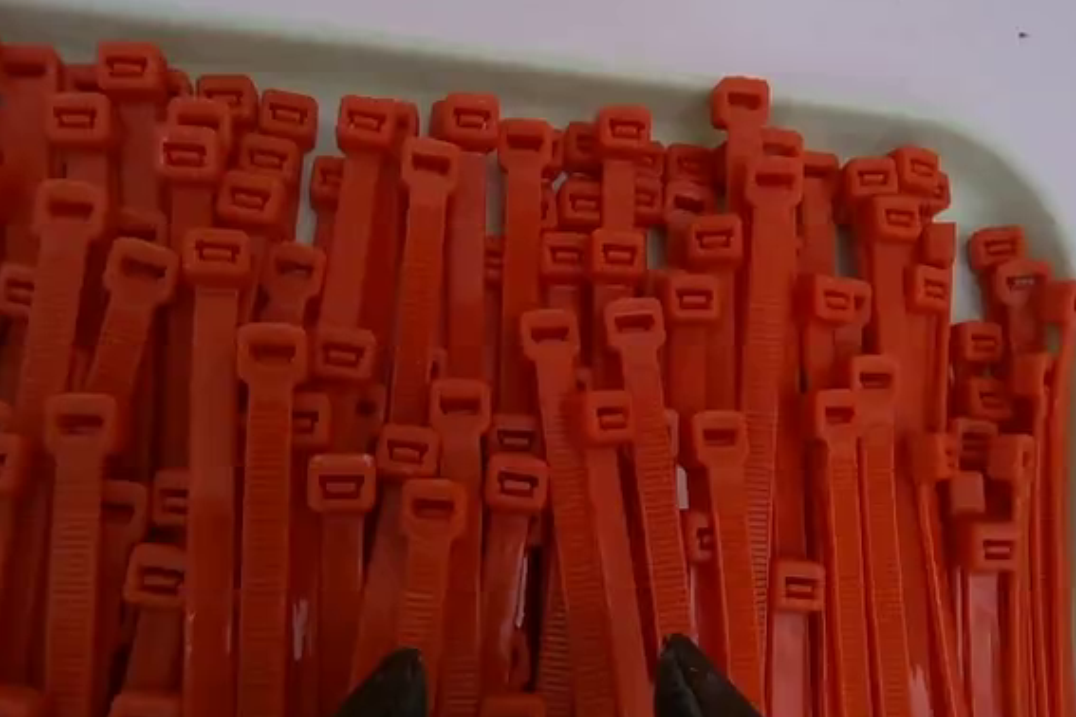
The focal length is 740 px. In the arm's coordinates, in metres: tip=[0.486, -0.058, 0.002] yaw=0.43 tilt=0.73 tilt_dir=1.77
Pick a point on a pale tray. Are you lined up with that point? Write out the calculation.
Pale tray: at (562, 80)
Spot straight below the gripper: (526, 672)
Offset right in the picture ≈ 0.006 m
Offset up in the picture ≈ 0.100 m
Picture right, in the arm's axes = (cos(yaw), sin(yaw)) = (cos(0.43), sin(0.43)) = (0.909, 0.417)
Picture up, in the arm's axes = (-sin(yaw), cos(yaw)) = (-0.417, 0.909)
Move = offset right · picture right + offset up · picture up = 0.006 · (0.909, 0.417) + 0.100 · (-0.417, 0.909) = (-0.036, 0.093) m
Target = tip + move = (0.486, -0.058) + (-0.036, 0.093) = (0.450, 0.035) m
Distance to move = √((-0.036)² + 0.093²) = 0.100 m
Lined up (within 0.02 m)? 0.100 ≥ 0.02, so no
